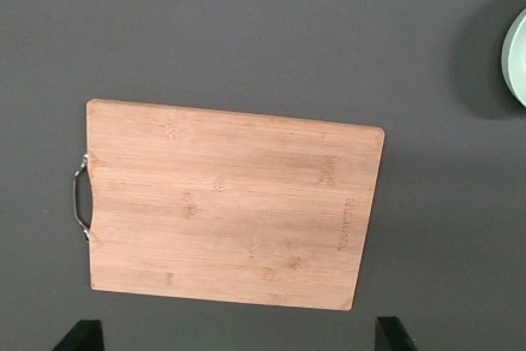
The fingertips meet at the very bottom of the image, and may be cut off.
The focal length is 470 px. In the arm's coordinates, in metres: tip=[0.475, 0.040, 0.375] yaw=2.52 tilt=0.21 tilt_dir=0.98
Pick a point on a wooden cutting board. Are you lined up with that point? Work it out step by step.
Wooden cutting board: at (220, 206)
Where the gripper would land: (258, 128)
Error right in the picture ≈ -0.047 m
Error up in the picture ≈ -0.092 m
Picture right, in the arm's axes = (cos(yaw), sin(yaw)) = (cos(2.52), sin(2.52)) = (-0.813, 0.582)
Picture up, in the arm's axes = (-sin(yaw), cos(yaw)) = (-0.582, -0.813)
Move = error right × picture right + error up × picture up = -0.047 × (-0.813, 0.582) + (-0.092) × (-0.582, -0.813) = (0.092, 0.047) m
Target = tip + move = (0.475, 0.040) + (0.092, 0.047) = (0.567, 0.087) m
Length of the move = √(0.092² + 0.047²) = 0.103 m
Lined up (within 0.02 m)? 0.103 ≥ 0.02, so no
